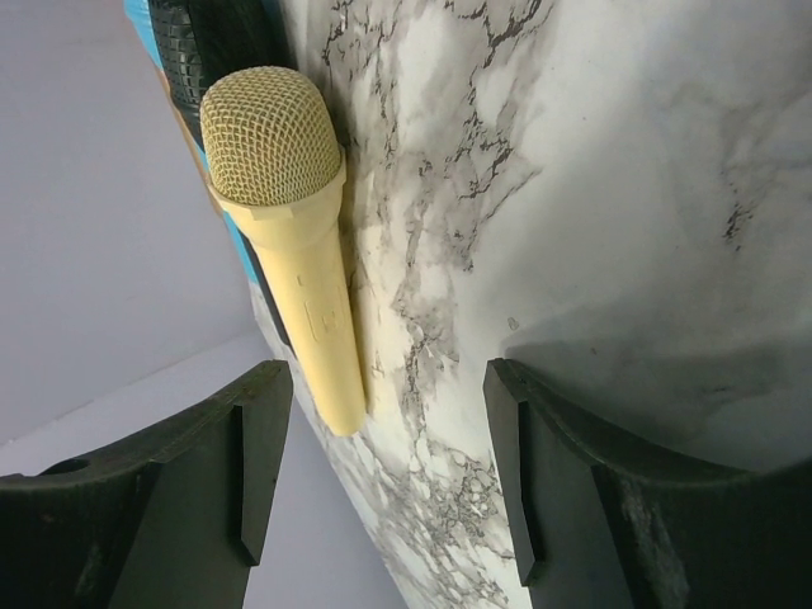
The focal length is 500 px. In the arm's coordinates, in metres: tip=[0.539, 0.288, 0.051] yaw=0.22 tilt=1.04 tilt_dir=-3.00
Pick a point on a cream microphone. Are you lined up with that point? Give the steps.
Cream microphone: at (277, 171)
Where the gripper would land if lowered straight down: (472, 333)
Offset right in the image ≈ -0.062 m
Offset up in the image ≈ 0.038 m
Image right, in the arm's axes = (cos(yaw), sin(yaw)) = (cos(0.22), sin(0.22)) = (0.976, 0.218)
Image up, in the arm's axes = (-sin(yaw), cos(yaw)) = (-0.218, 0.976)
Move = offset right × image right + offset up × image up = -0.062 × (0.976, 0.218) + 0.038 × (-0.218, 0.976) = (-0.069, 0.024) m
Goal = tip + move = (0.539, 0.288) + (-0.069, 0.024) = (0.470, 0.312) m
Length of the move = √((-0.069)² + 0.024²) = 0.073 m
Lined up (within 0.02 m)? 0.073 ≥ 0.02, so no
